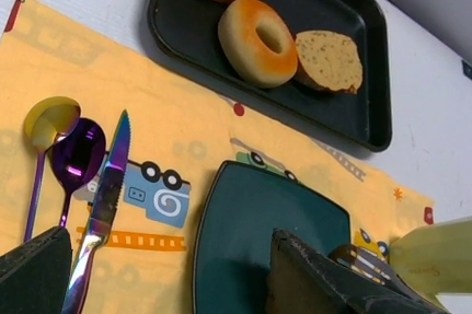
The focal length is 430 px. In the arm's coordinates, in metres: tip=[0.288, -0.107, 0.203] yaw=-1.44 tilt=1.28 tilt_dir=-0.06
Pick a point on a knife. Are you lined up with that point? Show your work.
Knife: at (103, 210)
Spot straight below the gripper: (31, 289)
Error right in the image: about 0.047 m
Error up in the image: about 0.063 m
Image right, in the arm's axes = (cos(yaw), sin(yaw)) = (cos(-1.44), sin(-1.44)) = (0.130, -0.991)
Image up, in the arm's axes = (-sin(yaw), cos(yaw)) = (0.991, 0.130)
Move = error right * image right + error up * image up = 0.047 * (0.130, -0.991) + 0.063 * (0.991, 0.130) = (0.069, -0.038) m
Target = tip + move = (0.288, -0.107) + (0.069, -0.038) = (0.357, -0.145) m
Distance to move = sqrt(0.069^2 + (-0.038)^2) = 0.079 m
Lined up (within 0.02 m)? 0.079 >= 0.02, so no
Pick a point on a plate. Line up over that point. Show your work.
Plate: at (252, 201)
Spot straight below the gripper: (31, 289)
Error right in the image: about 0.181 m
Error up in the image: about 0.089 m
Image right, in the arm's axes = (cos(yaw), sin(yaw)) = (cos(-1.44), sin(-1.44)) = (0.130, -0.991)
Image up, in the arm's axes = (-sin(yaw), cos(yaw)) = (0.991, 0.130)
Move = error right * image right + error up * image up = 0.181 * (0.130, -0.991) + 0.089 * (0.991, 0.130) = (0.112, -0.168) m
Target = tip + move = (0.288, -0.107) + (0.112, -0.168) = (0.400, -0.275) m
Distance to move = sqrt(0.112^2 + (-0.168)^2) = 0.202 m
Lined up already (within 0.02 m)? 0.202 >= 0.02, so no
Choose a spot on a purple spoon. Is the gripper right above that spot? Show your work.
Purple spoon: at (79, 152)
Spot straight below the gripper: (31, 289)
Error right in the image: about 0.017 m
Error up in the image: about 0.100 m
Image right, in the arm's axes = (cos(yaw), sin(yaw)) = (cos(-1.44), sin(-1.44)) = (0.130, -0.991)
Image up, in the arm's axes = (-sin(yaw), cos(yaw)) = (0.991, 0.130)
Move = error right * image right + error up * image up = 0.017 * (0.130, -0.991) + 0.100 * (0.991, 0.130) = (0.101, -0.004) m
Target = tip + move = (0.288, -0.107) + (0.101, -0.004) = (0.389, -0.111) m
Distance to move = sqrt(0.101^2 + (-0.004)^2) = 0.101 m
Lined up (within 0.02 m)? 0.101 >= 0.02, so no
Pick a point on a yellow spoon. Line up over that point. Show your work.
Yellow spoon: at (53, 117)
Spot straight below the gripper: (31, 289)
Error right in the image: about -0.004 m
Error up in the image: about 0.125 m
Image right, in the arm's axes = (cos(yaw), sin(yaw)) = (cos(-1.44), sin(-1.44)) = (0.130, -0.991)
Image up, in the arm's axes = (-sin(yaw), cos(yaw)) = (0.991, 0.130)
Move = error right * image right + error up * image up = -0.004 * (0.130, -0.991) + 0.125 * (0.991, 0.130) = (0.123, 0.020) m
Target = tip + move = (0.288, -0.107) + (0.123, 0.020) = (0.411, -0.087) m
Distance to move = sqrt(0.123^2 + 0.020^2) = 0.125 m
Lined up already (within 0.02 m)? 0.125 >= 0.02, so no
